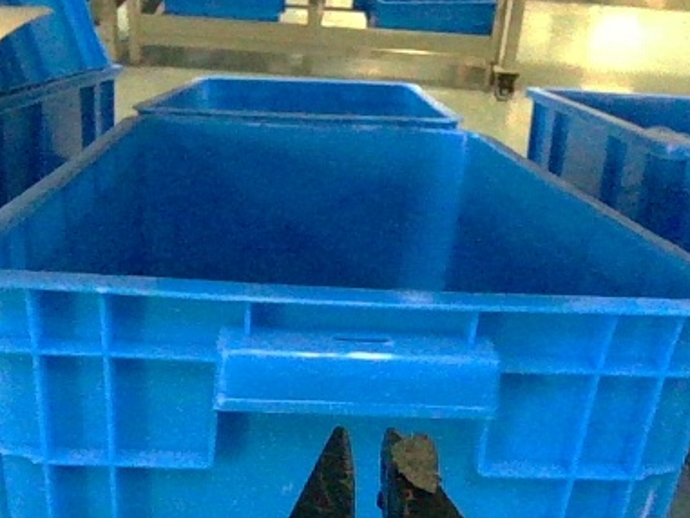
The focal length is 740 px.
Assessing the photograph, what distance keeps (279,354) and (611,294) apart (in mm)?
212

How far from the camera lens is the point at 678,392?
296 millimetres

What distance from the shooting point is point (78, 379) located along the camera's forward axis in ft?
0.885

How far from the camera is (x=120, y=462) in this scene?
279mm

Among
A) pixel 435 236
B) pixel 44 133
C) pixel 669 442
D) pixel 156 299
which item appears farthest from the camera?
pixel 44 133

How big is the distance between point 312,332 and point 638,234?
19.4 cm

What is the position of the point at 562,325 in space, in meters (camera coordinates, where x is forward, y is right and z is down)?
(0.277, 0.081, 0.025)

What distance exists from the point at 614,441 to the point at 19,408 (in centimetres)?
23.7

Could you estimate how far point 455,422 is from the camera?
0.288m

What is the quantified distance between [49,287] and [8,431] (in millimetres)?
71

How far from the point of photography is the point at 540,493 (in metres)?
0.307

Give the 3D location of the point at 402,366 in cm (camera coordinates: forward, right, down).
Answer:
(26.1, 2.0, 3.9)

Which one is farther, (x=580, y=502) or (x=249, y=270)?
(x=249, y=270)

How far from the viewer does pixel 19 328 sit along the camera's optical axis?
0.261 m

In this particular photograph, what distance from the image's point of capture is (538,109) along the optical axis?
3.422ft

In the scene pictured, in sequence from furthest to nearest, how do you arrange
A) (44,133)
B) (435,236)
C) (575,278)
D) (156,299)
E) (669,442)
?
(44,133)
(435,236)
(575,278)
(669,442)
(156,299)

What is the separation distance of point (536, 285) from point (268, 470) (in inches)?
10.17

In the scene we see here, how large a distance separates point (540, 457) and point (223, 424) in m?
0.129

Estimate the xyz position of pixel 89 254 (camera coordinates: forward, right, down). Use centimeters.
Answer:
(44.7, -15.9, -0.3)

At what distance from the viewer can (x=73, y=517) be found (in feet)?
0.961

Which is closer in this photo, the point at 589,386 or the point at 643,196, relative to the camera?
the point at 589,386

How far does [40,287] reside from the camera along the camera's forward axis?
0.250 metres

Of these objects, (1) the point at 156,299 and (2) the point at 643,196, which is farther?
(2) the point at 643,196
